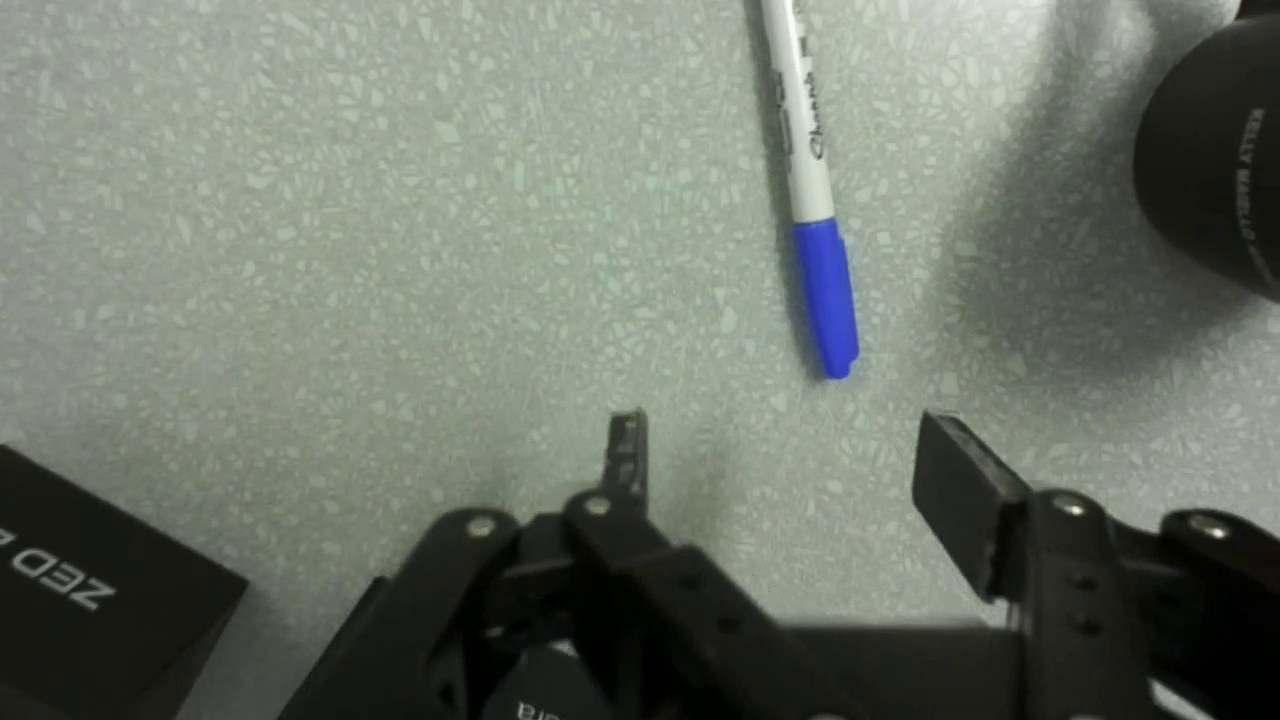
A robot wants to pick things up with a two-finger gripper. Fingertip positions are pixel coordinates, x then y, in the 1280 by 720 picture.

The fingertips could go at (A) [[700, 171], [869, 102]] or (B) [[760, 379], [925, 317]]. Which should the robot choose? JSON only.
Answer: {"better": "B", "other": "slips"}

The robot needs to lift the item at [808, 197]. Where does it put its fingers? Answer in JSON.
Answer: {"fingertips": [[726, 273], [921, 253]]}

